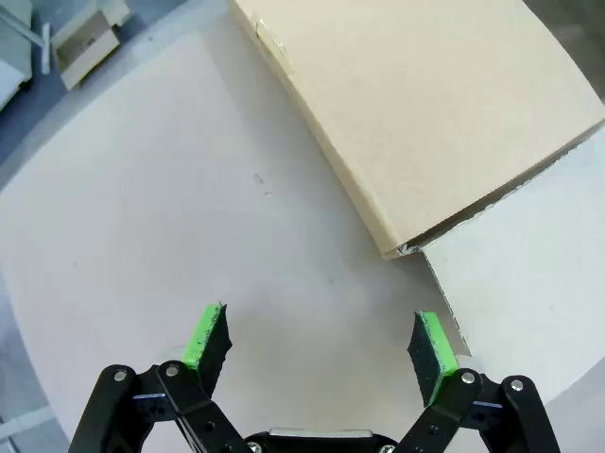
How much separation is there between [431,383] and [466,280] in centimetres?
14.2

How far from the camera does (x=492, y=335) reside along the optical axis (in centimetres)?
21.8

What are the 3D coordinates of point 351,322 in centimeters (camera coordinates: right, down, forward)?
(3.4, 6.3, 23.4)

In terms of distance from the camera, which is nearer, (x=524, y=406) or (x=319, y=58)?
(x=524, y=406)

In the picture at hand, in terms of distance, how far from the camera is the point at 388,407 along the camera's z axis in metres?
0.223

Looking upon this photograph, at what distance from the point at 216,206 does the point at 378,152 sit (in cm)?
15.3

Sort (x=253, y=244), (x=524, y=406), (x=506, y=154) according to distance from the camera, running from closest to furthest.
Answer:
(x=524, y=406) → (x=506, y=154) → (x=253, y=244)

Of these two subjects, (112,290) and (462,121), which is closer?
(462,121)

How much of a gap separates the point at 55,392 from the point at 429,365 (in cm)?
36.1

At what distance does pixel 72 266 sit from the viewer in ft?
0.888

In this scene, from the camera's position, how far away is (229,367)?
0.242 meters

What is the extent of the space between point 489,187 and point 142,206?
0.826ft

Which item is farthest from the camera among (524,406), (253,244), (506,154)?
(253,244)

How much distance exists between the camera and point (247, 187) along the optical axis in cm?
25.3

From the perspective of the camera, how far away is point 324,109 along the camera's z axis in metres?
0.142

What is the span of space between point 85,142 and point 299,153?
8.44 inches

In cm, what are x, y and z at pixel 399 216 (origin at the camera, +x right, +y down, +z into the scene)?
(3.8, -0.6, 13.2)

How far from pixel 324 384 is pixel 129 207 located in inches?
8.38

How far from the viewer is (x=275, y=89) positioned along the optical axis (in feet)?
0.846

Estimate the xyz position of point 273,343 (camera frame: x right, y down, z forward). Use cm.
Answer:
(-2.1, 8.1, 23.9)

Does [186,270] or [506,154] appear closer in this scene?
[506,154]

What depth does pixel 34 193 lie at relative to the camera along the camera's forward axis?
288mm

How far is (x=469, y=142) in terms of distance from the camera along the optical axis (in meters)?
0.132
